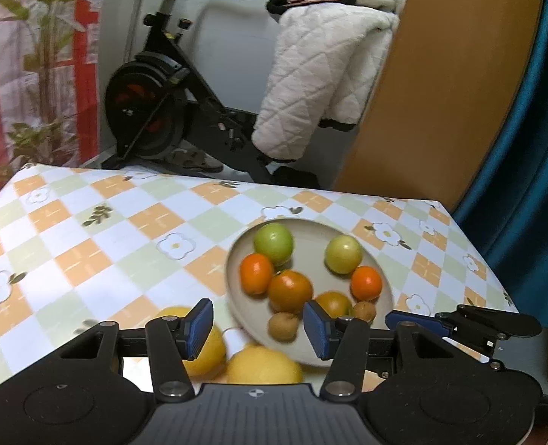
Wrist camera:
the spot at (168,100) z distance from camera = 999 millimeters
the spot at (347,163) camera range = 667 millimeters
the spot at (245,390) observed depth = 58 millimeters
